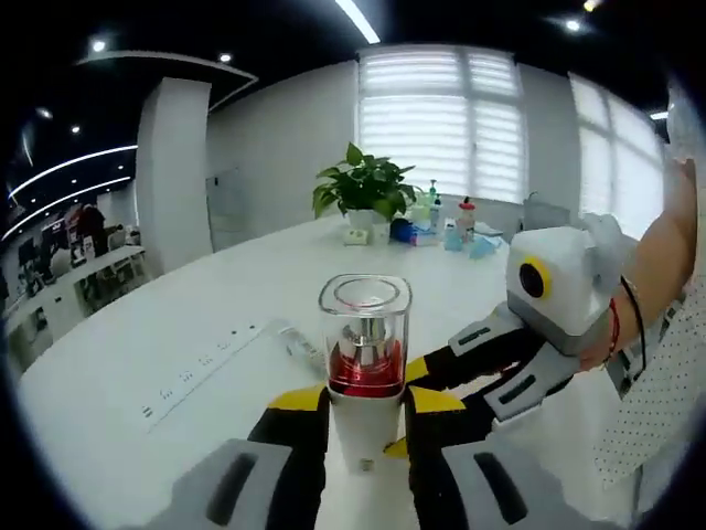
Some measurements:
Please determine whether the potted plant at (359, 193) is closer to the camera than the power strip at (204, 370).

No.

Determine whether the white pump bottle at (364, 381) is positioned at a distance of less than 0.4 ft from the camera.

Yes.

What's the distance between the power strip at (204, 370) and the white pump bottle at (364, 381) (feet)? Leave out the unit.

0.9

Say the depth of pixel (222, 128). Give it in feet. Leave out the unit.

7.6

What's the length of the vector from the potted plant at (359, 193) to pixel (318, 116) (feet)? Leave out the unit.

6.2

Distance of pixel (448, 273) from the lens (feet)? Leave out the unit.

1.9

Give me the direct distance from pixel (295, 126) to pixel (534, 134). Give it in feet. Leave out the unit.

8.1

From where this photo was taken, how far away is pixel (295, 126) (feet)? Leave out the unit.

6.8

